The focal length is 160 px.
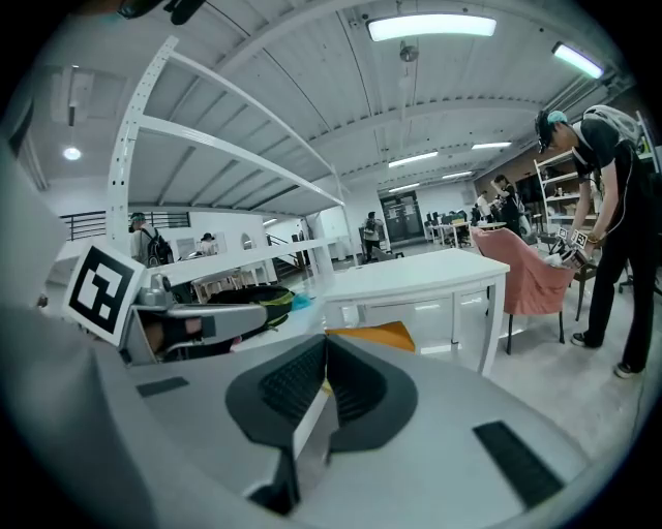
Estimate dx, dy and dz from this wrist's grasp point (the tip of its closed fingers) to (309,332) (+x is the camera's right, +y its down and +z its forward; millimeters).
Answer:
(-84, 273, 557)

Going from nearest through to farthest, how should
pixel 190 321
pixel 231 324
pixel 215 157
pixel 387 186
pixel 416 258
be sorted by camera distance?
pixel 190 321 → pixel 231 324 → pixel 215 157 → pixel 416 258 → pixel 387 186

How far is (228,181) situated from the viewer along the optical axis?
68.3cm

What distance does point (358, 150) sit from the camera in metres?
3.03

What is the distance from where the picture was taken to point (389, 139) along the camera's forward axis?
2.71m

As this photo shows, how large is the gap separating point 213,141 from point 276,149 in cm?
87.2

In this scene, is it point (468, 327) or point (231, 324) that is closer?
point (231, 324)

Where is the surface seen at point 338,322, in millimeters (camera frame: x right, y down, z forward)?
(43, 300, 711)

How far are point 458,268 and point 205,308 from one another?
80.4 cm

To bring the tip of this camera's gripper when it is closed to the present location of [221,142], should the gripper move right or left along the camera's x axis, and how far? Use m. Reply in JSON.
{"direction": "left", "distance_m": 0.386}

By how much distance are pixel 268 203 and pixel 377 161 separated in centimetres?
380.0

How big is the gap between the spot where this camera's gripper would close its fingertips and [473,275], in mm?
644

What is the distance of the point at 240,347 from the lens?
0.53 meters

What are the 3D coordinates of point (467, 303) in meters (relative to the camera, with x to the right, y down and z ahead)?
(1.534, 0.483, 1.377)

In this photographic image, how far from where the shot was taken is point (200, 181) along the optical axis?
57.5 centimetres

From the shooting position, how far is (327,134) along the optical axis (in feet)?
7.43

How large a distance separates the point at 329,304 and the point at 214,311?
0.62m

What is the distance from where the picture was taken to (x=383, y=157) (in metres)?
3.51

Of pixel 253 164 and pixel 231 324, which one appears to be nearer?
pixel 231 324

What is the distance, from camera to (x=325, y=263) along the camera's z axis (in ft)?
7.23

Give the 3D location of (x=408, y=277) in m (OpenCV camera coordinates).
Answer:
(0.348, 0.077, 0.648)

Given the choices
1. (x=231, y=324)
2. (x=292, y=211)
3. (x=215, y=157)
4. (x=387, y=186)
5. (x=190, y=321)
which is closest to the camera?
(x=190, y=321)

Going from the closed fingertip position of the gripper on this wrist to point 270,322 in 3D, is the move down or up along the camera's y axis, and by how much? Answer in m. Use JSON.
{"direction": "down", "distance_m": 0.235}

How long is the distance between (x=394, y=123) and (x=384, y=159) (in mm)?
1785

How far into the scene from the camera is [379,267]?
1004 mm

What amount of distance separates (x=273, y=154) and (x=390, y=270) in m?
1.31

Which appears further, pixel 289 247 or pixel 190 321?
pixel 289 247
